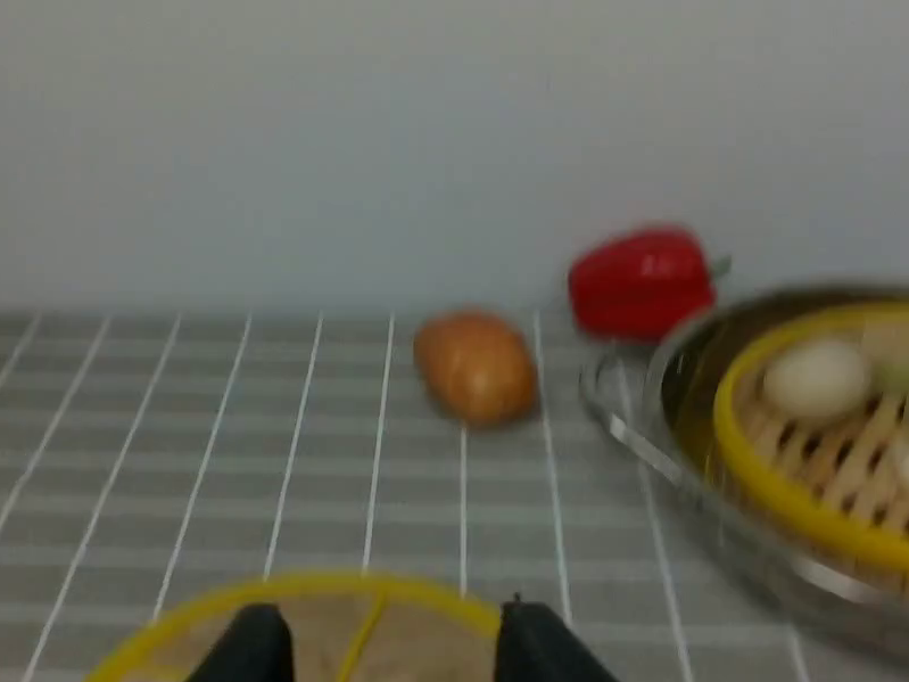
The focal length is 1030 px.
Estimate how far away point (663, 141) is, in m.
0.59
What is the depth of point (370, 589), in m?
0.43
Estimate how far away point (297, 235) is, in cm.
65.4
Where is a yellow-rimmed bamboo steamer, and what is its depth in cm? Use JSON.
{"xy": [804, 459], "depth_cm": 49.3}
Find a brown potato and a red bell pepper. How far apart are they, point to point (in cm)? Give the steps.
Brown potato: pixel (470, 351), depth ≈ 54.7 cm
Red bell pepper: pixel (642, 277), depth ≈ 59.5 cm
Difference in the image plane ≈ 11.3 cm
Depth difference = 59.5 − 54.7 = 4.8 cm
Total distance = √(difference in the image plane² + depth difference²) = √(11.3² + 4.8²) = 12.3 cm
